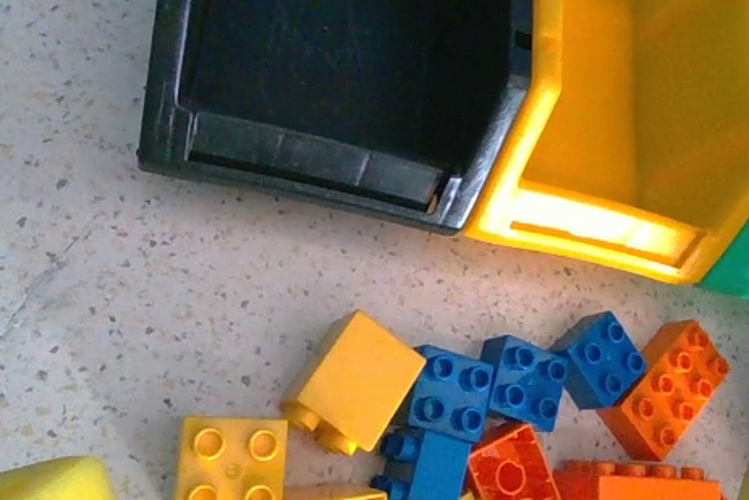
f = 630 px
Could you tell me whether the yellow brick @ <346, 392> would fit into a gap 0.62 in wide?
No.

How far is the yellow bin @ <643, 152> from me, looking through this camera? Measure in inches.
The distance from the camera to the yellow bin @ <643, 152> is 13.0 in.

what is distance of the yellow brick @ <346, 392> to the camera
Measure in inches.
The estimated depth of the yellow brick @ <346, 392> from the camera is 8.5 in.

